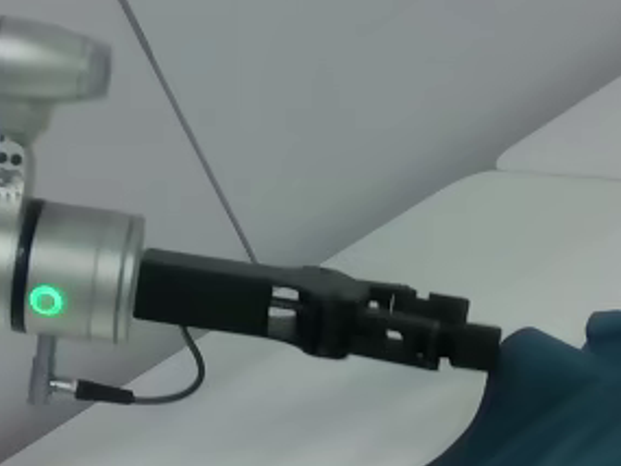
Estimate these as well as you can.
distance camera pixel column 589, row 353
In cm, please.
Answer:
Estimated at 62.6 centimetres.
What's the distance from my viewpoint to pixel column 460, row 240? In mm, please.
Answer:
I'd estimate 850 millimetres.
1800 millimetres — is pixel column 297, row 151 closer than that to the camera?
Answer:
yes
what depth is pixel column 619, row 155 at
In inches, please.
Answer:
It's roughly 33.6 inches from the lens.
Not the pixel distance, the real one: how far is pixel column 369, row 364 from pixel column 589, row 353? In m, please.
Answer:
About 0.149 metres.
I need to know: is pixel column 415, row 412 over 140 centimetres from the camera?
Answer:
no
